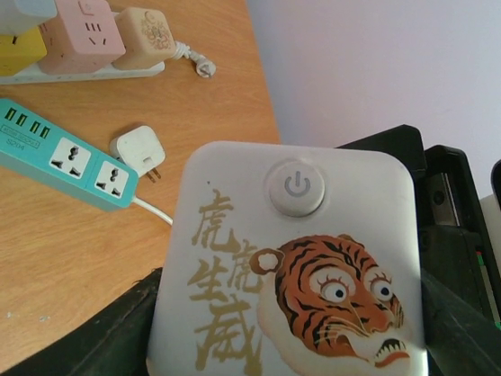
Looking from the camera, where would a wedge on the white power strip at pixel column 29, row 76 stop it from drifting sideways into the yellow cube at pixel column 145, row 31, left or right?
Right
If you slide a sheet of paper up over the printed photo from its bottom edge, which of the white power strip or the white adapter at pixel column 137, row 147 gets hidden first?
The white adapter
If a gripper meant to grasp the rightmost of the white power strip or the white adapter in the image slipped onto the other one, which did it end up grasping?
The white power strip
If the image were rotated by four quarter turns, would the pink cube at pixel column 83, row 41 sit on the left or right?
Left
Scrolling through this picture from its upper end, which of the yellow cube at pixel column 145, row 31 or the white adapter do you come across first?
The yellow cube
